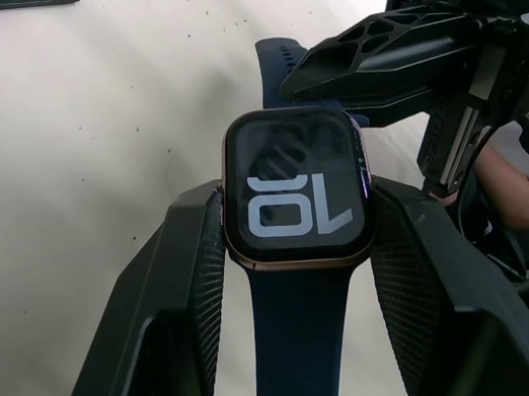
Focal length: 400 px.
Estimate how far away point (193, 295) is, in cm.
6.1
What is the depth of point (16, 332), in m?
0.115
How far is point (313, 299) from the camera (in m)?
0.093
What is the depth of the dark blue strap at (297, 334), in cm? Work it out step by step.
True span: about 2.1 cm
Opposite edges: (254, 334), (342, 334)
Span in pixels = 342 - 254 = 88 px
Depth = focal length * true span / span in pixels = 400 * 2.1 / 88 = 9.5 cm
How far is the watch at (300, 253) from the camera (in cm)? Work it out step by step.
True span: about 3.0 cm
Opposite edges: (229, 253), (368, 253)
Span in pixels = 368 - 229 = 139 px
Depth = focal length * true span / span in pixels = 400 * 3.0 / 139 = 8.6 cm
